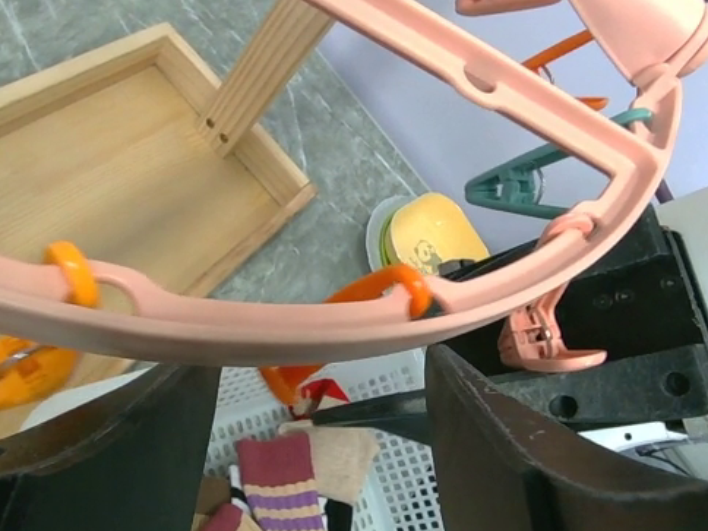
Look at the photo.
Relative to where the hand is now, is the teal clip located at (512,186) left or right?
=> The lateral correction needed for the teal clip located at (512,186) is to the right.
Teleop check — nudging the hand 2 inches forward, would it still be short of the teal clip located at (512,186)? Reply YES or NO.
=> YES
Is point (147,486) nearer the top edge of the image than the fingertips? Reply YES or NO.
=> NO.
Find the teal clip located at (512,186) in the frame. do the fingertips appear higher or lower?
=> In the frame, the fingertips appear lower than the teal clip located at (512,186).
